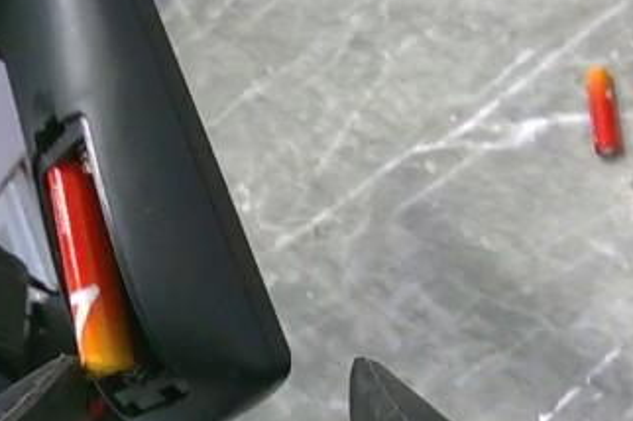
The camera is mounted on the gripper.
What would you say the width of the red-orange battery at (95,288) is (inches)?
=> 0.4 in
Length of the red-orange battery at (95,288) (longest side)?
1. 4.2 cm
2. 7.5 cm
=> 1.
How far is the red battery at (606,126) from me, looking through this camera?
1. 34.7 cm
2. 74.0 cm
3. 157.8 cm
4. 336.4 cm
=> 1.
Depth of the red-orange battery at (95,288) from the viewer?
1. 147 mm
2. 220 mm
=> 1.
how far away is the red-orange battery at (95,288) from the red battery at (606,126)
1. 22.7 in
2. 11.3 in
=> 2.
